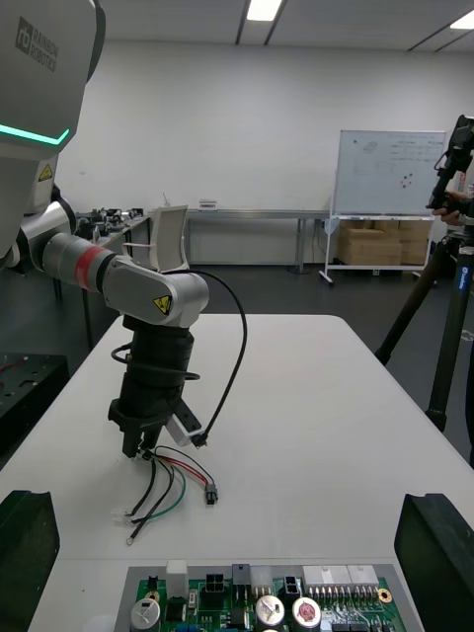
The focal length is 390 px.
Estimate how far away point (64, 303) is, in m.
3.655
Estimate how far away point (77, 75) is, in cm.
32.2
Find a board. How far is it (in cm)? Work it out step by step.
Position in the image: (367, 172)
Edge pixels: (388, 215), (389, 132)
Span in the image = √((389 − 388)² + (215 − 132)²) = 83 px
True span ≈ 90.3 cm
Depth = focal length × true span ÷ span in the image = 390 × 90.3 ÷ 83 = 424.3 cm
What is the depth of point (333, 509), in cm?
51.0
